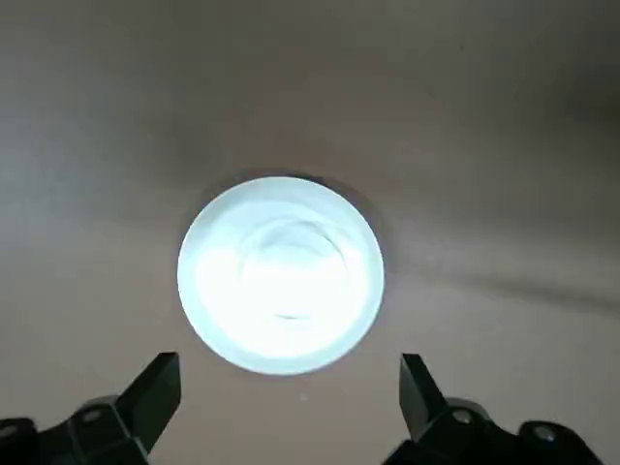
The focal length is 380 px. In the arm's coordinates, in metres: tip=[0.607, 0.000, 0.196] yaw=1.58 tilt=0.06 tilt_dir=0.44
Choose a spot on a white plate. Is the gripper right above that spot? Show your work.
White plate: at (281, 270)
Spot straight below the gripper: (300, 254)
Offset right in the picture ~ -0.019 m
Offset up in the picture ~ -0.016 m
Picture right, in the arm's axes = (cos(yaw), sin(yaw)) = (cos(1.58), sin(1.58)) = (-0.009, 1.000)
Picture up, in the arm's axes = (-sin(yaw), cos(yaw)) = (-1.000, -0.009)
Move = offset right * picture right + offset up * picture up = -0.019 * (-0.009, 1.000) + (-0.016) * (-1.000, -0.009) = (0.016, -0.019) m
Target = tip + move = (0.607, 0.000) + (0.016, -0.019) = (0.623, -0.019) m
Distance to move = sqrt(0.016**2 + (-0.019)**2) = 0.025 m
Lined up (within 0.02 m)? 0.025 >= 0.02, so no
